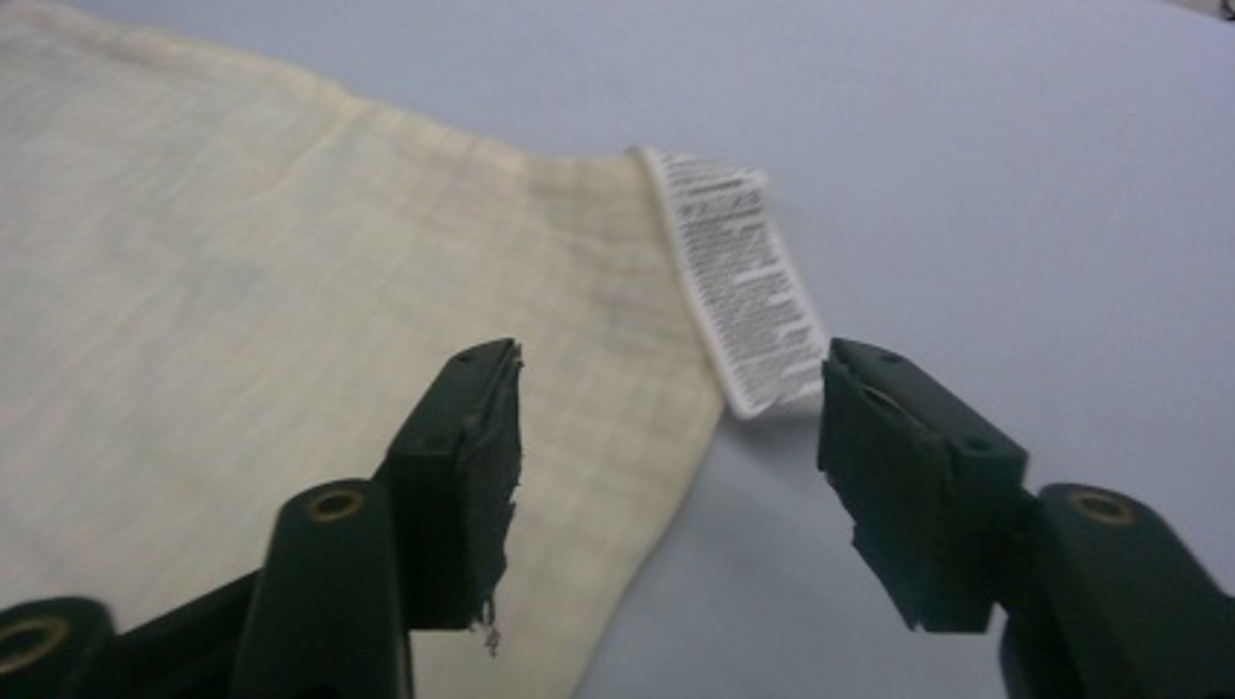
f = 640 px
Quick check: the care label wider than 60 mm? No.
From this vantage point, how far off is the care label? 170 mm.
